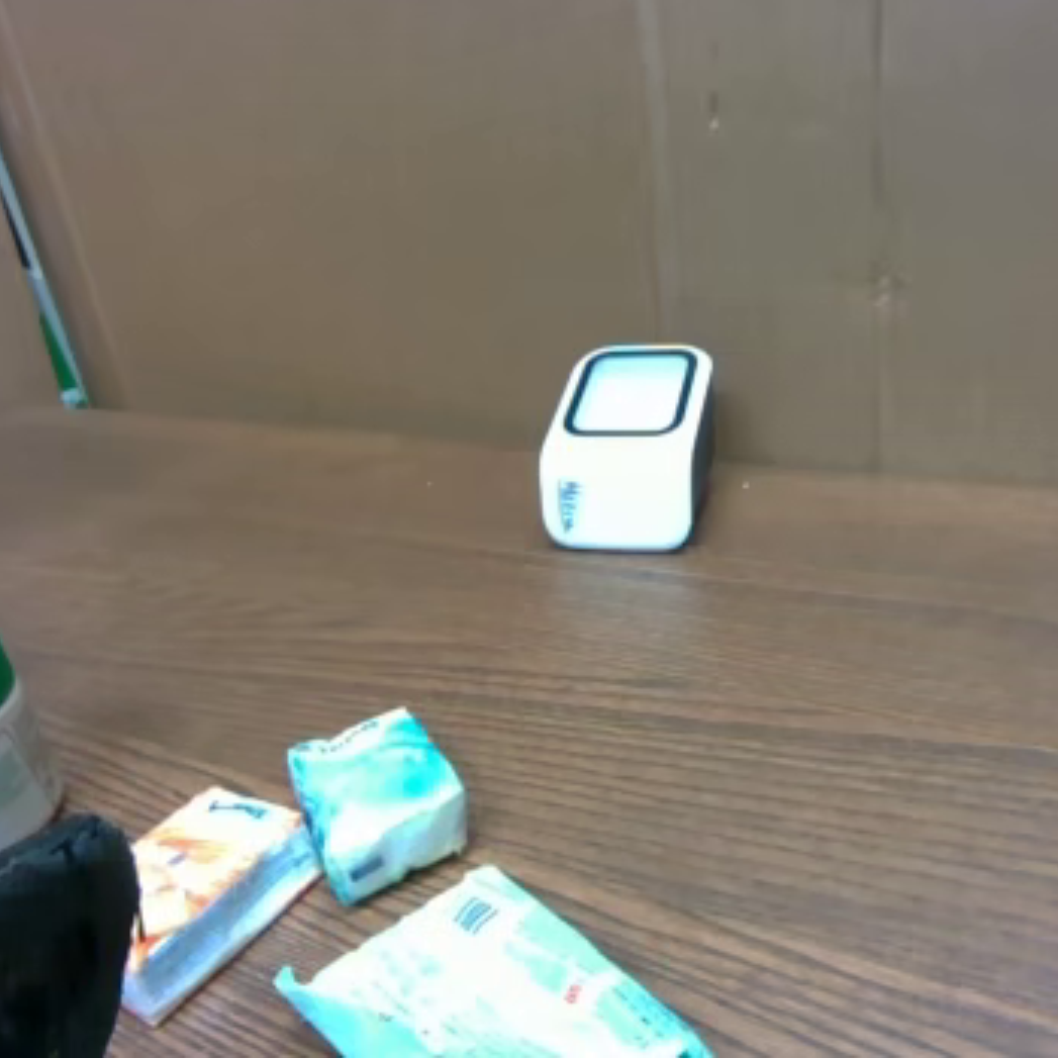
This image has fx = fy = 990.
What's the depth of the Kleenex pack @ x=383, y=795 in this frame? No need to be exact. Say it as you would aloud. -> thirty-five centimetres
Estimate the Kleenex pack @ x=383, y=795's real width, not how big it looks in the image. No need to be exact. Say it as you would aloud. -> five centimetres
